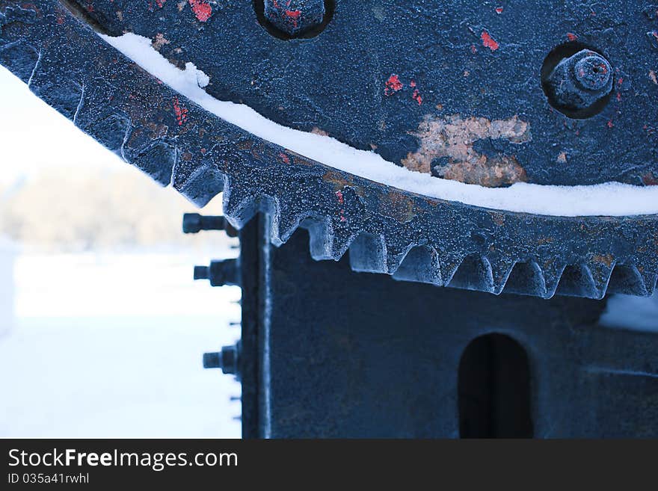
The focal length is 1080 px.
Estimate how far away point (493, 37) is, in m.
0.71
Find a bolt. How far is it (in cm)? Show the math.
Pixel: (580, 81)
Opposite edges: (550, 98), (609, 63)
Size in pixels = √((609 - 550)² + (98 - 63)²) = 69 px
True size ≈ 4.5 cm
Depth = focal length · true size / size in pixels = 1080 · 4.5 / 69 = 70.4 cm
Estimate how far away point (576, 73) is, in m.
0.71
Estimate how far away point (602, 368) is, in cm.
91.2
